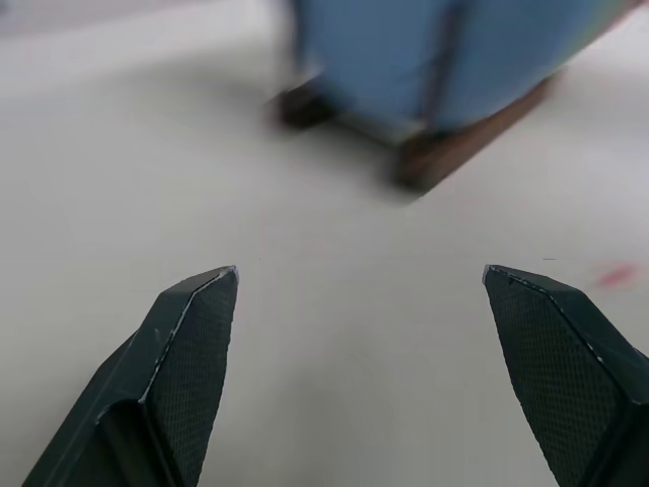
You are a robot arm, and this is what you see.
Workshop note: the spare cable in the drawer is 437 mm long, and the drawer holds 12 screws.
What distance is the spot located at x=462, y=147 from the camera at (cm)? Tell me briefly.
Approximately 24.2 centimetres.
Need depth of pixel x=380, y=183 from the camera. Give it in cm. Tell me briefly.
22.7 centimetres, roughly.
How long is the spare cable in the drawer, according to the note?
437 mm
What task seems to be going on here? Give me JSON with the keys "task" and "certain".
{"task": "unclear; an open gripper is over a pale surface, holding nothing, with a blurry blue object ahead", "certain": false}
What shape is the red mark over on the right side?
A small, blurry oval
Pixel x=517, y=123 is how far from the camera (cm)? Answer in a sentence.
That's 28.8 centimetres.
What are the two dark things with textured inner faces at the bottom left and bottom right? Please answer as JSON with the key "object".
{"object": "gripper fingers"}
